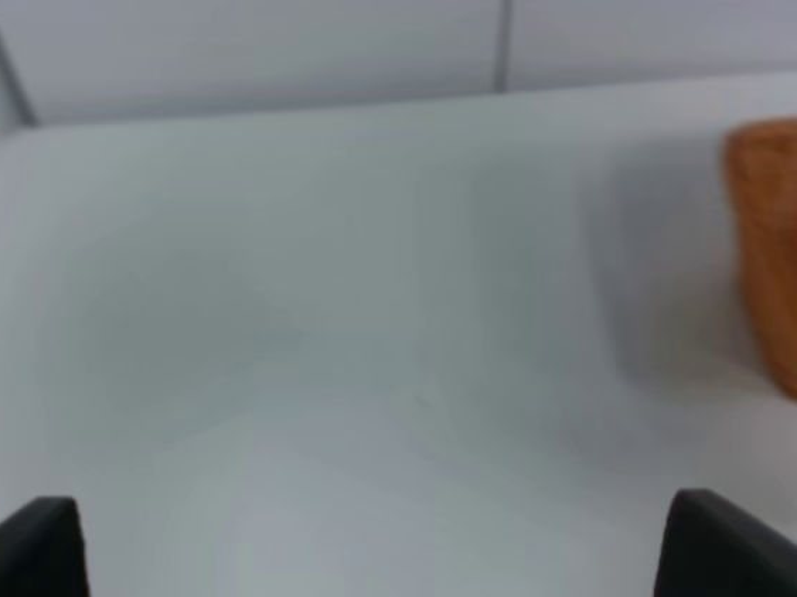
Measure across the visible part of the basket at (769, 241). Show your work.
Physical size ≈ 14.8 cm
Edge pixels: (759, 122), (759, 351)
Apparent size = 351 - 122 = 229 px
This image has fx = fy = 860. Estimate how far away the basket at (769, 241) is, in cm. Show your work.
Depth = focal length * physical size / apparent size = 860 * 14.8 / 229 = 55.6 cm
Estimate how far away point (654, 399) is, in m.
0.524
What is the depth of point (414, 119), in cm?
69.1
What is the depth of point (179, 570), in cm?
49.1
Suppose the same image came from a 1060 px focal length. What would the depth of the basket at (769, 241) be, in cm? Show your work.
Depth = focal length * physical size / apparent size = 1060 * 14.8 / 229 = 68.5 cm
